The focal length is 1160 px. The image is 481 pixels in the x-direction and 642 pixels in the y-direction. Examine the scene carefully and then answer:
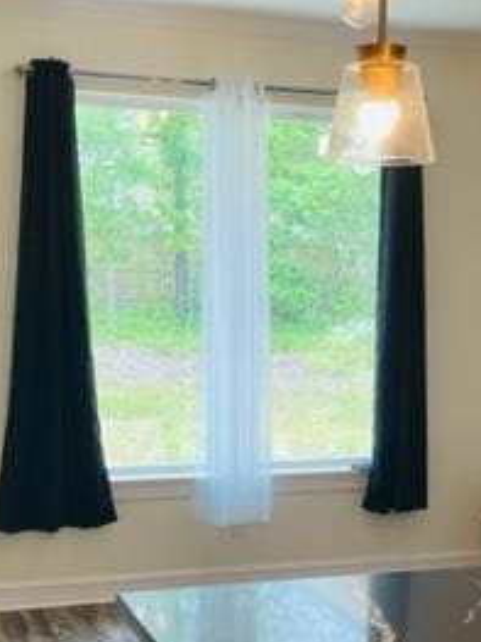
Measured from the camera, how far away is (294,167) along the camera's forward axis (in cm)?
543

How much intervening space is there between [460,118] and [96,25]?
1.80m

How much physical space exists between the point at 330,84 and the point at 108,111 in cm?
104

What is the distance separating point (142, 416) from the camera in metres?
5.27

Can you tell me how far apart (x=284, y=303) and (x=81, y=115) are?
1233mm

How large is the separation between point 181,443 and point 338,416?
0.78 metres

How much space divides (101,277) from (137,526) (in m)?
1.13

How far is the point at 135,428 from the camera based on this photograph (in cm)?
527

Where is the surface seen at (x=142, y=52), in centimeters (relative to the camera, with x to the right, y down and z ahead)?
(-42, -116, 518)

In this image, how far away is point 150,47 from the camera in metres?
5.19

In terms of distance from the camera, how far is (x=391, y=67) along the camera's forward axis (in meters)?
2.06

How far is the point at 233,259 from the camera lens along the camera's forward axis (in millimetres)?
5194

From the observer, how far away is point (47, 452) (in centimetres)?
493

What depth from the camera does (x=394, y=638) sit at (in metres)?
1.89

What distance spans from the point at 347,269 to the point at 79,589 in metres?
1.93

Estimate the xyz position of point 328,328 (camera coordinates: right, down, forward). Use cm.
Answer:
(42, 4, 551)

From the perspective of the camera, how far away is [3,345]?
500cm

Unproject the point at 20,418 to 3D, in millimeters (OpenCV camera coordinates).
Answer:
(-919, 413, 4893)
